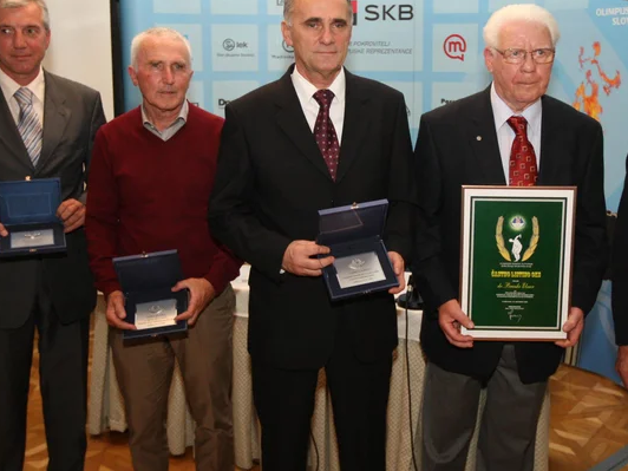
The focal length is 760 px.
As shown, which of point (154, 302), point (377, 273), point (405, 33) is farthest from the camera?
point (405, 33)

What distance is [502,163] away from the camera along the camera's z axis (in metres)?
2.23

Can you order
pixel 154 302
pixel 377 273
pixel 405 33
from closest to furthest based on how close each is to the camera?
pixel 377 273, pixel 154 302, pixel 405 33

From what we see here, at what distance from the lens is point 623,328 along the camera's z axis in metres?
2.27

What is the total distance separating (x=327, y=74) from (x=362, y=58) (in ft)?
10.7

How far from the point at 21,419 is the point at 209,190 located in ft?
3.81

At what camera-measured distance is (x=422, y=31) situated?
5.22 meters

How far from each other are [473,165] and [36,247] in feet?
4.85

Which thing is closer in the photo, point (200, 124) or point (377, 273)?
point (377, 273)

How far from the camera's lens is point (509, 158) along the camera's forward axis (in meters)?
2.25

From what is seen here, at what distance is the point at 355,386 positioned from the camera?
2.27 meters

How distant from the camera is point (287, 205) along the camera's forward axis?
2.19 metres

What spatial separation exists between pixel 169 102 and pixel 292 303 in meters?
0.80

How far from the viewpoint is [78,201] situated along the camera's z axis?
274cm

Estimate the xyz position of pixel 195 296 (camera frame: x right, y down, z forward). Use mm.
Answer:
(-383, 199, 2501)

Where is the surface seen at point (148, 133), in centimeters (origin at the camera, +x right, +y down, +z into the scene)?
(-55, -34, 258)

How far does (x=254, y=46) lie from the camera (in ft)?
17.7

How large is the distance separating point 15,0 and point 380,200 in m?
1.51

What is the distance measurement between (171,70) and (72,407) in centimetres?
132

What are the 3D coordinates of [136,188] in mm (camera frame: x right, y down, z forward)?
(-580, -155, 2537)

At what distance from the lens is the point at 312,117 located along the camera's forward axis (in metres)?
2.24

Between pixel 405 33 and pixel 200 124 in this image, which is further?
pixel 405 33

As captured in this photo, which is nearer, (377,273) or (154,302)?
(377,273)
